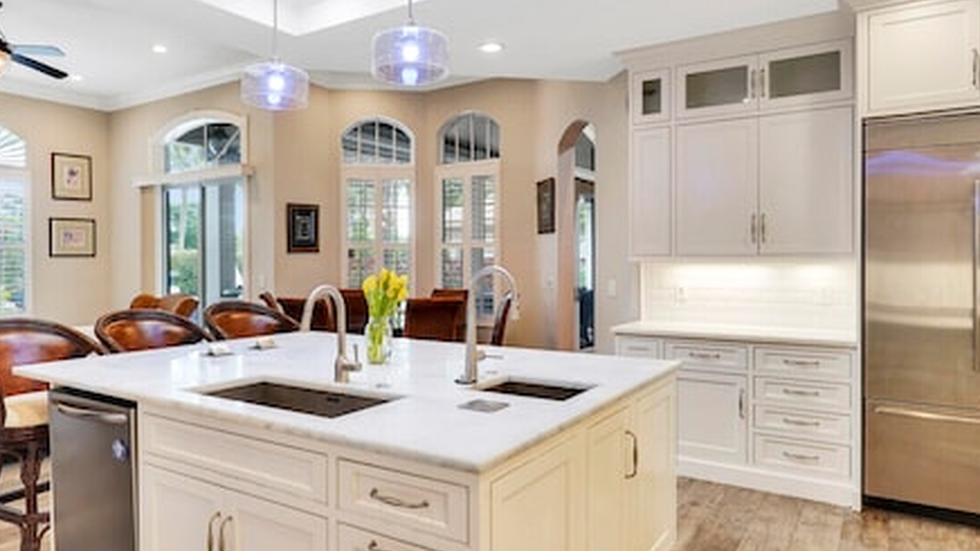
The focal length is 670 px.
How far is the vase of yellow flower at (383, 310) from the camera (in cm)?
267.4
